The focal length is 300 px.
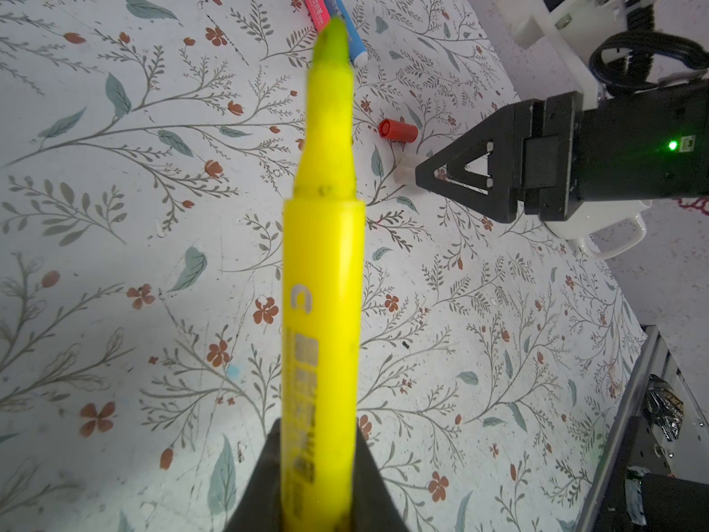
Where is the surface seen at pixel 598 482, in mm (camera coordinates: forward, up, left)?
(334, -201, -241)

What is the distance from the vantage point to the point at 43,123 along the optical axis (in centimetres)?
13.8

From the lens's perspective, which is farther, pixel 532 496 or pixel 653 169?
pixel 532 496

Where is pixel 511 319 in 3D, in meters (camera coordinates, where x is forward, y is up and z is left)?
(0.331, -0.051, -0.158)

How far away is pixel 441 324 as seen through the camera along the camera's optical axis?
27.0cm

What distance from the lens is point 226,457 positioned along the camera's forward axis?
0.15 m

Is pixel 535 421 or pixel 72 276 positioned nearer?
pixel 72 276

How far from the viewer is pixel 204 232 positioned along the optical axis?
172 mm

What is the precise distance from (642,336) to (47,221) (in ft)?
2.33

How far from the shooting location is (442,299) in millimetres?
279

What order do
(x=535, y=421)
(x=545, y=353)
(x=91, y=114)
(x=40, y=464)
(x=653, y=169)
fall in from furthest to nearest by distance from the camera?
1. (x=545, y=353)
2. (x=535, y=421)
3. (x=653, y=169)
4. (x=91, y=114)
5. (x=40, y=464)

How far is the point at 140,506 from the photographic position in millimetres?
124

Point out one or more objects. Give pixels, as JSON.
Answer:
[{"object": "yellow pen", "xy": [322, 275]}]

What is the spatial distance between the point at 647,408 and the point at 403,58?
519mm

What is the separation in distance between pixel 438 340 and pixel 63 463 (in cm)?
24.4

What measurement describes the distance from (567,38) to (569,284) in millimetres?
315

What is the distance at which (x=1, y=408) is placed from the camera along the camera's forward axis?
0.10 meters

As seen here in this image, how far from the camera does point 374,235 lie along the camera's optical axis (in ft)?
0.83
